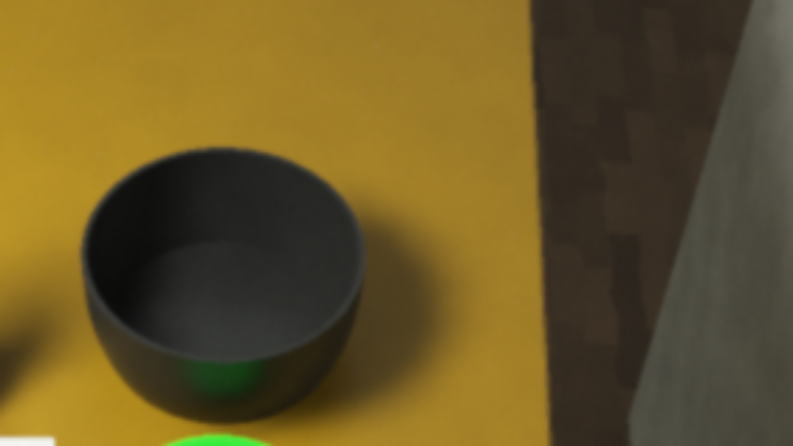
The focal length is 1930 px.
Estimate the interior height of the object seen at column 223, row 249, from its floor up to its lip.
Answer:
6 centimetres
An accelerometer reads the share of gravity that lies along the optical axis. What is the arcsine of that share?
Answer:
48 deg
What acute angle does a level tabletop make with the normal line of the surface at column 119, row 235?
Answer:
7 deg
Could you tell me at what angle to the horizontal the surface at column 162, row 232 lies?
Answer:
75 deg
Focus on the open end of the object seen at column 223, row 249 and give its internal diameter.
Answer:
12 centimetres
